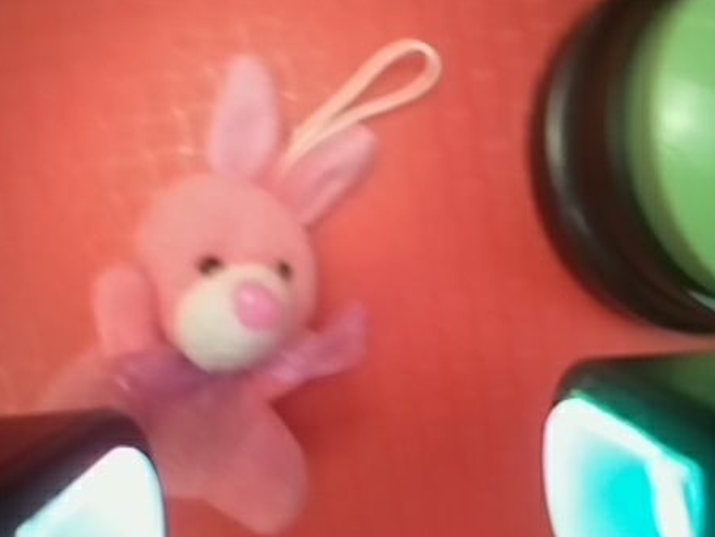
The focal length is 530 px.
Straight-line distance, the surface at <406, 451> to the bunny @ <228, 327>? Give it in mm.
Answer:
~62 millimetres
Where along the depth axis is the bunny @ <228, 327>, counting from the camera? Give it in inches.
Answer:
~3.3 inches
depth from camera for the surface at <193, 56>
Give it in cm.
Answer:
~11.5 centimetres
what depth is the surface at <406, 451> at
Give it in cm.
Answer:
~12.4 centimetres
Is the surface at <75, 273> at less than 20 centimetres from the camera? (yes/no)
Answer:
yes
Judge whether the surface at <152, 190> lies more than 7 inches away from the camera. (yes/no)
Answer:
no
